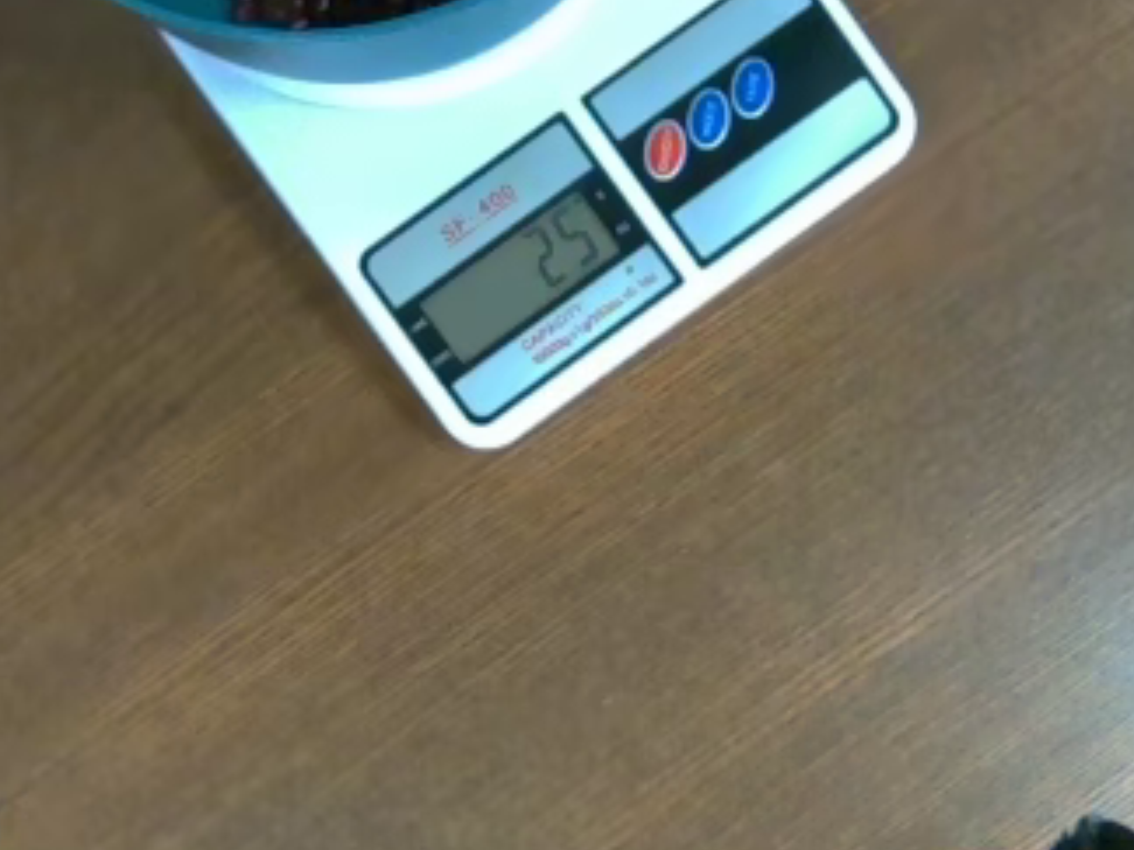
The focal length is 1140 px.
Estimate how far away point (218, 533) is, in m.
0.316
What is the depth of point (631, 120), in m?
0.302
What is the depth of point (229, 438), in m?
0.318
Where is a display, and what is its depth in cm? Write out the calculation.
Location: (544, 260)
Edges: (441, 337), (600, 217)
Size in the image = √((600 - 441)² + (337 - 217)²) = 199 px
True size ≈ 5.3 cm
Distance from the camera = focal length × true size / size in the image = 1140 × 5.3 / 199 = 30.4 cm
